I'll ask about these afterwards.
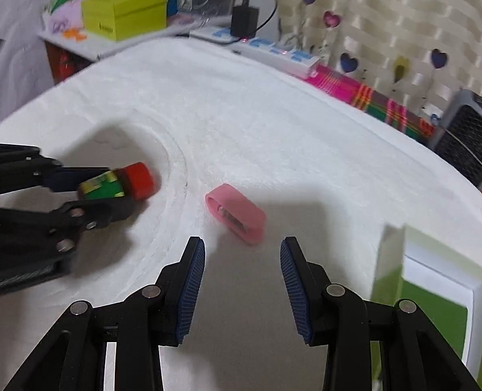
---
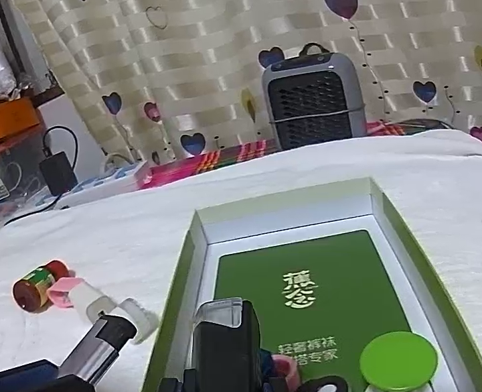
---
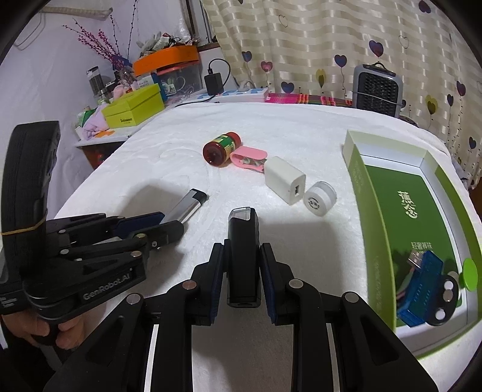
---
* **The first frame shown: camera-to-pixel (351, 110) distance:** 0.293 m
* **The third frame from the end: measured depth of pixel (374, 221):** 0.195 m
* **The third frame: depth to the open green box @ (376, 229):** 0.108 m
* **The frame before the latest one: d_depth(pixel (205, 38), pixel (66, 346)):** 0.476 m
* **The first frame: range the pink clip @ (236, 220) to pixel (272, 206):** 0.038 m
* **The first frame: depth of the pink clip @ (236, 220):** 0.170 m
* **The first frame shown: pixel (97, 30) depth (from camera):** 0.444 m
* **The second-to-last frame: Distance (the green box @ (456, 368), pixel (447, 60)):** 0.700 m
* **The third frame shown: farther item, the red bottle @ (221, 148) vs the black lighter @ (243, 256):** the red bottle
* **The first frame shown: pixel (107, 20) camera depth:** 0.392 m
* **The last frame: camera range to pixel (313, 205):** 0.157 m
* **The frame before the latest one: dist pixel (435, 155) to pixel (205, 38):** 0.512 m
